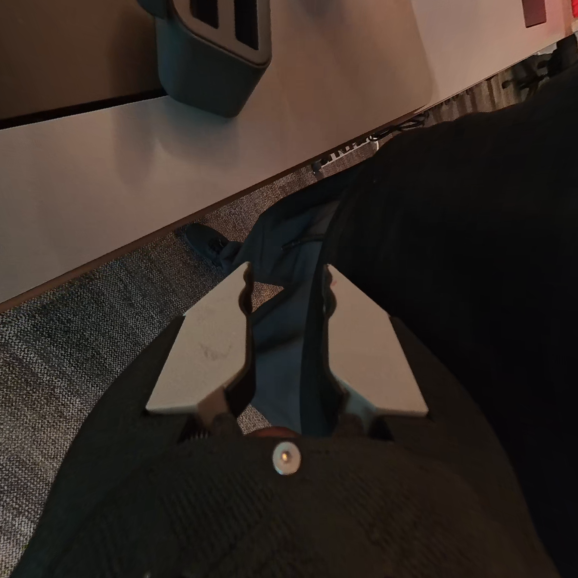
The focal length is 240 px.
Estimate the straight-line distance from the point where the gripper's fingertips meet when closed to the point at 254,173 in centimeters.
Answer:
7.3

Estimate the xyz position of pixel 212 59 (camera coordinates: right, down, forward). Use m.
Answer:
(-0.036, -0.108, 0.114)

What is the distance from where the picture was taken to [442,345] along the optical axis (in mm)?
116

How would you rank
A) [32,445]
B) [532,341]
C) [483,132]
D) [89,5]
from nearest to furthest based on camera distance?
[532,341] → [89,5] → [483,132] → [32,445]

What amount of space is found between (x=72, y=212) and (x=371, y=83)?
0.906 feet

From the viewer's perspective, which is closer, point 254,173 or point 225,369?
point 225,369

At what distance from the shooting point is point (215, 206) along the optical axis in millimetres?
164

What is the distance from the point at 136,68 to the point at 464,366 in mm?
230

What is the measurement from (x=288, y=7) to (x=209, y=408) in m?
0.275

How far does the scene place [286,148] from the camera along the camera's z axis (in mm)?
185

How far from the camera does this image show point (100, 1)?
0.407 feet

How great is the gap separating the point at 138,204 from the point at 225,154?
0.064 metres

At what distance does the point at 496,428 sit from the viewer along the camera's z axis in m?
0.103

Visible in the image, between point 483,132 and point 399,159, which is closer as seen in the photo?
point 483,132

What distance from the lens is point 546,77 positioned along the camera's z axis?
2624mm

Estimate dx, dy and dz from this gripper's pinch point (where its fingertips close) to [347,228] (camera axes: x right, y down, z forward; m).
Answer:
(0.044, -0.030, 0.028)

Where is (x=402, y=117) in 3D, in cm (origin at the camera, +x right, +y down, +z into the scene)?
(12.6, -19.0, 26.9)

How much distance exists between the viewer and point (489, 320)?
11.2cm

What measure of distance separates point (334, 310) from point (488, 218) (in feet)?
0.291

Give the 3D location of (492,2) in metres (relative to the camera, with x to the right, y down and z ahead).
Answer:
(0.430, -0.605, 0.513)

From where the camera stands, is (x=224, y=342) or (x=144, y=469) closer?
(x=144, y=469)

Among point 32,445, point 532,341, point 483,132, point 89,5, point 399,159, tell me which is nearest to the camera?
point 532,341

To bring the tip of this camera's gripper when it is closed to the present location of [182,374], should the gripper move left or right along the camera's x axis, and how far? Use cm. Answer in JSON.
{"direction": "left", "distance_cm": 3.1}

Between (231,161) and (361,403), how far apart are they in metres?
0.162

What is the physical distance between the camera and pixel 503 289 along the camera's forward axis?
10.8cm

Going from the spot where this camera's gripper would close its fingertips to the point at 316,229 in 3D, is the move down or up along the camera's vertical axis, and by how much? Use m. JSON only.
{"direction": "up", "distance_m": 0.044}

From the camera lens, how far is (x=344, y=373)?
0.071 meters
